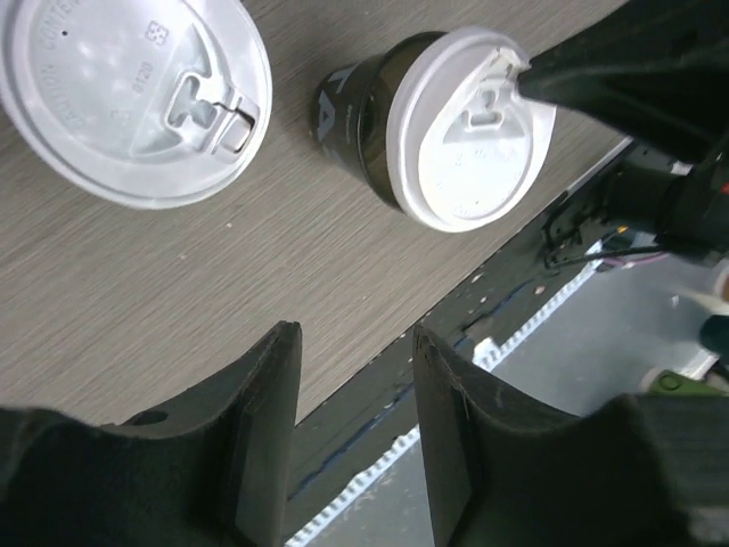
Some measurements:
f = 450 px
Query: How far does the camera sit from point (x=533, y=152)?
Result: 21.6 cm.
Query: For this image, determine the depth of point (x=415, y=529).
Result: 51.6 cm.
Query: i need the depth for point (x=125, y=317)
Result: 27.3 cm.
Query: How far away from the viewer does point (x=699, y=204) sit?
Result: 37.4 cm.
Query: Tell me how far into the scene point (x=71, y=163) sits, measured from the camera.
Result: 14.9 cm.
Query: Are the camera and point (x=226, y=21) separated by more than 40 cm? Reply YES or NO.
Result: NO.
